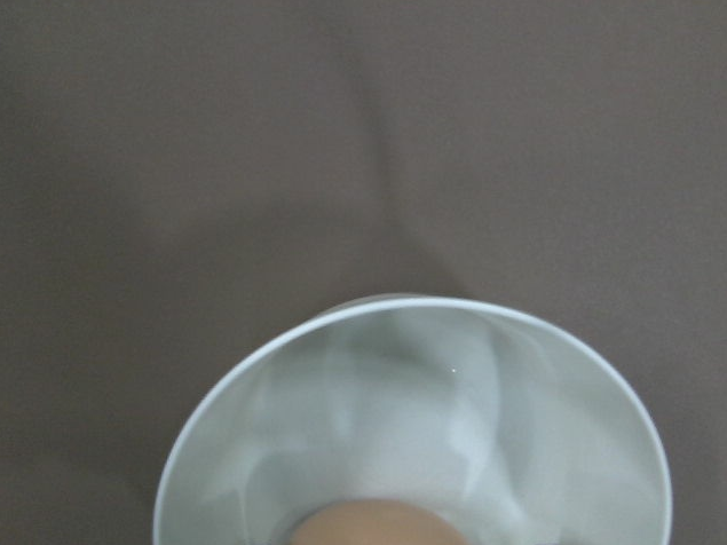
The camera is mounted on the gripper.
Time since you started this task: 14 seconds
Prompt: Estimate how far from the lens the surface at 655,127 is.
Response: approximately 14.9cm

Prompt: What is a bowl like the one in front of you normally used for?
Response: Holding food

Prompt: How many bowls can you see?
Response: There is one bowl.

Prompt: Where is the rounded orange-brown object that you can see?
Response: It is inside the white bowl.

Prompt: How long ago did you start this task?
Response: 14 seconds ago

